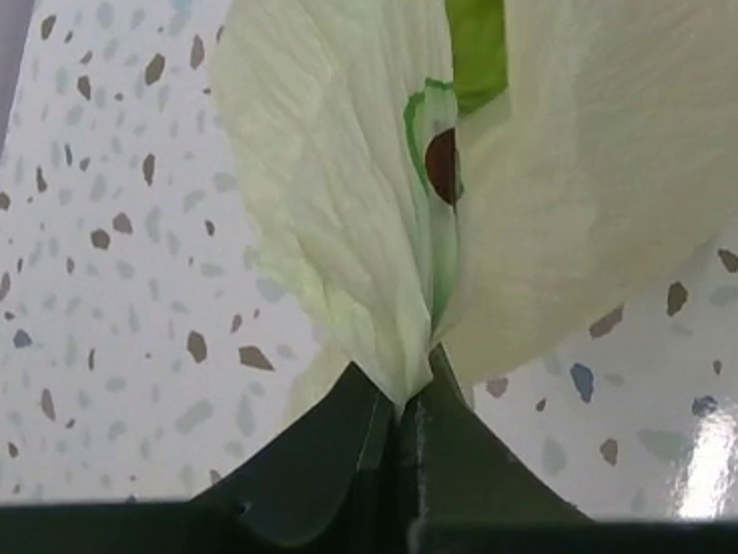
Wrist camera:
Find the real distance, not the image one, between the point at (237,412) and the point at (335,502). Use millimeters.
369 millimetres.

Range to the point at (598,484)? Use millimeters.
313 millimetres.

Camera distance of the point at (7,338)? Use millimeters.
571 millimetres.

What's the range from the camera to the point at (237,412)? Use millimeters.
435 millimetres.

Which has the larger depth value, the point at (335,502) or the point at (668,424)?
The point at (668,424).

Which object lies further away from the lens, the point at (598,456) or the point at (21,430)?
The point at (21,430).

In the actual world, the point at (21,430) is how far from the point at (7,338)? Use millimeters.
65 millimetres.

